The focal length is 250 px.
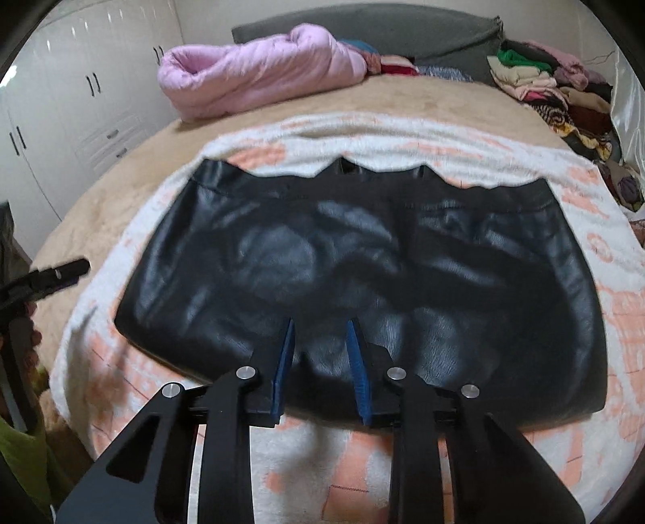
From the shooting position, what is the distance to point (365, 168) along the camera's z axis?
326 millimetres

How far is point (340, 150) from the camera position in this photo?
394 millimetres

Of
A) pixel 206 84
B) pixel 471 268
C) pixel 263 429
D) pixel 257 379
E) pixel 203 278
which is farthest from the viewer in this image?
pixel 206 84

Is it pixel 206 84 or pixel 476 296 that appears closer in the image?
pixel 476 296

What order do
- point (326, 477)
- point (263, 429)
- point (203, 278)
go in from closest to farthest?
point (326, 477)
point (263, 429)
point (203, 278)

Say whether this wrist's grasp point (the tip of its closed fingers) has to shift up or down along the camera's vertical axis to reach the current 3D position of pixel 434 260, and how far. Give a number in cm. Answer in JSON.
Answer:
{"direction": "up", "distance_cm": 4.0}

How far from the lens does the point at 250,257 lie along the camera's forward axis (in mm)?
216

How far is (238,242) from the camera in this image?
0.752 feet

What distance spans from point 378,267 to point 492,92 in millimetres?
1538

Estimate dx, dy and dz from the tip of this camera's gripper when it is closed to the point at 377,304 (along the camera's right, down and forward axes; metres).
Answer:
(0.039, -0.009, 0.041)

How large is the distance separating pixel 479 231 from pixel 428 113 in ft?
1.802

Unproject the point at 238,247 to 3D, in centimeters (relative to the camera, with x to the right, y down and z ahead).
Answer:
(-7.8, -1.7, 22.5)

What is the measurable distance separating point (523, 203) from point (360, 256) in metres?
0.196

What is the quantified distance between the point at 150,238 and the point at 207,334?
148 millimetres

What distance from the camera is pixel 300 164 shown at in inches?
15.09

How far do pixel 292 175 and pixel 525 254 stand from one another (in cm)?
28.1

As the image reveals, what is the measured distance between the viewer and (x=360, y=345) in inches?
3.80

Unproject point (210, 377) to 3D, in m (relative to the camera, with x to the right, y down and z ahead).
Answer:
(-0.083, 0.085, 0.158)

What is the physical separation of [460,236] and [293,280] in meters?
0.152

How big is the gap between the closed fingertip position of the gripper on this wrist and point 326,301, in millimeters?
51

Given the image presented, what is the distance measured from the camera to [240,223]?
244 mm

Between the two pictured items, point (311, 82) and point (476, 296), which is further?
point (311, 82)

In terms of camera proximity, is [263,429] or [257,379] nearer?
[257,379]

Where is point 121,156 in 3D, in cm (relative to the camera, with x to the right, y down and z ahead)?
(-176.9, -96.0, 150.4)

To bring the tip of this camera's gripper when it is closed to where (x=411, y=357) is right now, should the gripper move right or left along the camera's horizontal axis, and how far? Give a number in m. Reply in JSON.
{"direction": "right", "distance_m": 0.056}

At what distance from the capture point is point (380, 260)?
7.71 inches

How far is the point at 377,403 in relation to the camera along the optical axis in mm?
66
